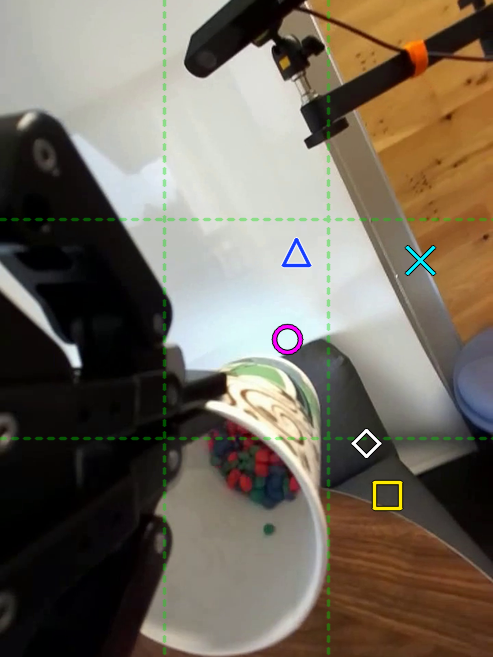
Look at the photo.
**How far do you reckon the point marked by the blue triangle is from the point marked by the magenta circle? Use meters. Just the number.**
0.30

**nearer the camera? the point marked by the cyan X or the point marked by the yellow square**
point marked by the yellow square

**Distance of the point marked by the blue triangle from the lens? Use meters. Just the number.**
1.69

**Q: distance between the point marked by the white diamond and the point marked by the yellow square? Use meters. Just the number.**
0.18

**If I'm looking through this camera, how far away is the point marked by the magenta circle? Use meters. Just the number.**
1.75

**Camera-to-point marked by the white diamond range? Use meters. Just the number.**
1.58

